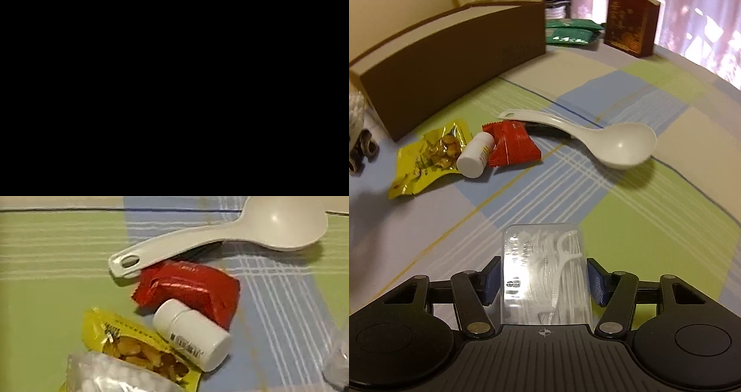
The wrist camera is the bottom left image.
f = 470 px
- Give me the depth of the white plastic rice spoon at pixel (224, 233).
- approximately 34.1 cm
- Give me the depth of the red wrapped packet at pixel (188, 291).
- approximately 29.8 cm
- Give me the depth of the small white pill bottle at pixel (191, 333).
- approximately 27.6 cm
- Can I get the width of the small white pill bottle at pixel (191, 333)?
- approximately 2.8 cm
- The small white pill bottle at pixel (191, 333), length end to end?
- approximately 5.2 cm
